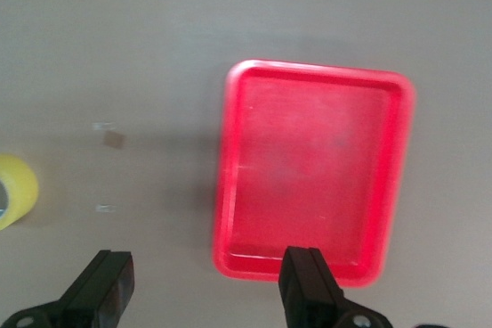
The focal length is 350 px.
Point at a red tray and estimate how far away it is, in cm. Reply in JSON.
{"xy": [315, 135], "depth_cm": 52.1}
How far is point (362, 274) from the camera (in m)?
0.541
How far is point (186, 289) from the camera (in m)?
0.571
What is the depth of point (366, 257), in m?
0.548
